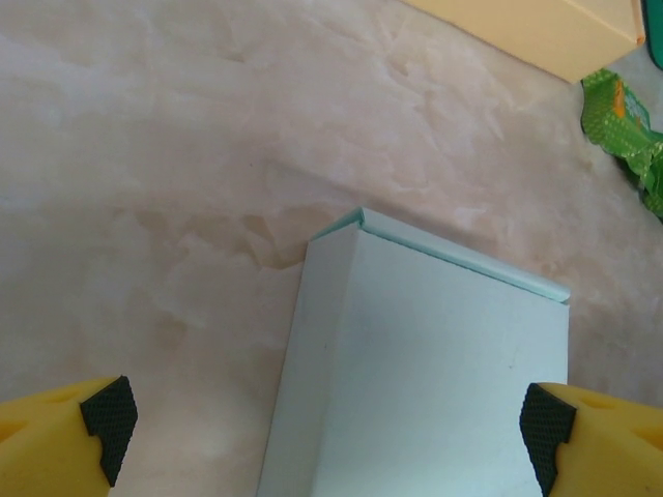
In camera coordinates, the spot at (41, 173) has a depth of 13 cm.
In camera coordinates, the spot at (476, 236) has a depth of 21 cm.
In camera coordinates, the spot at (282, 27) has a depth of 18 cm.
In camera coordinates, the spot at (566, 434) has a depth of 8 cm.
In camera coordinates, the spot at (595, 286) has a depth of 25 cm.
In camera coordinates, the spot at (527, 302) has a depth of 15 cm.
